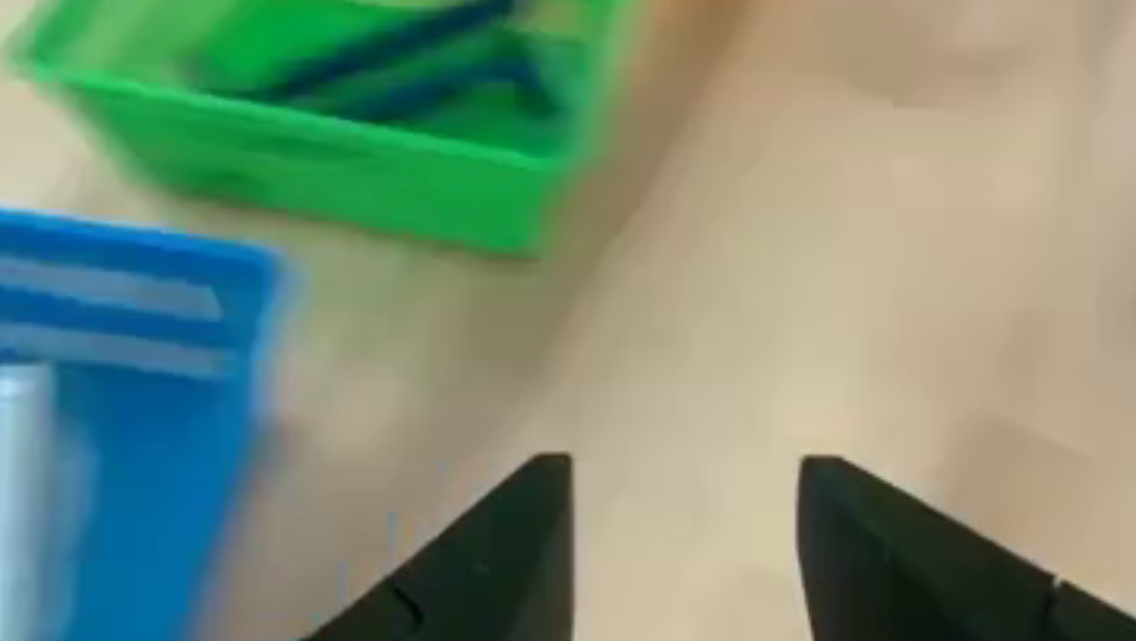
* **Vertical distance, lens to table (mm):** 249
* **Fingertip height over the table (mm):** 147
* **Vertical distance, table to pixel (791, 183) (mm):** 0
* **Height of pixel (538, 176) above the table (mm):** 52
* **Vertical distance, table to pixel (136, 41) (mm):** 29
